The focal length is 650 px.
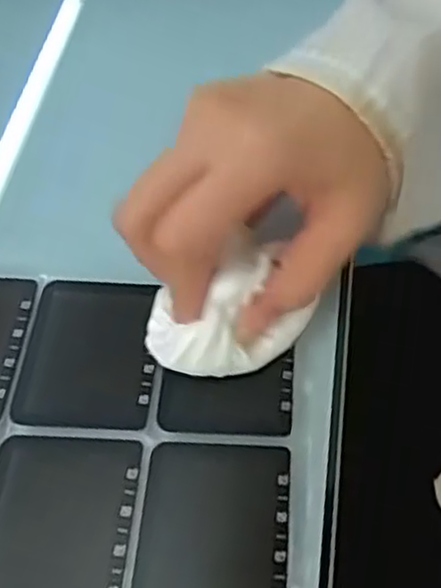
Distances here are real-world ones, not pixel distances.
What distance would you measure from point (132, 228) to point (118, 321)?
0.05m

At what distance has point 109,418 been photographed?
0.26 meters

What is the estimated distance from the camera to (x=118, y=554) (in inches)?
9.63

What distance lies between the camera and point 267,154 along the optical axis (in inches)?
8.21

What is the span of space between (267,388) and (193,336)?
3.8cm

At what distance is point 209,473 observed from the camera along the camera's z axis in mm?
253

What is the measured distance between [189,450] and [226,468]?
15 mm

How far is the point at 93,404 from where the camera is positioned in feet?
0.86

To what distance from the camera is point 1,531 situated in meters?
0.25

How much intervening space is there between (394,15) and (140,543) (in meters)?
0.21

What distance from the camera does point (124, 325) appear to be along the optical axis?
0.895 ft

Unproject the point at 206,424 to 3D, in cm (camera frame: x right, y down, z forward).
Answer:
(-0.4, 4.5, 25.8)

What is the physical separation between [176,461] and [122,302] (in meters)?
0.06

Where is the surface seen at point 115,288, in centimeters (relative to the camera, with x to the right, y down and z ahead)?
(-4.2, -0.5, 28.0)

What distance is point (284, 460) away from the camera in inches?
9.88

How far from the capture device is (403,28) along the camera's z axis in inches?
9.06

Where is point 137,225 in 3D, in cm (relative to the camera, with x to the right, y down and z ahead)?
(-2.9, -2.5, 23.5)
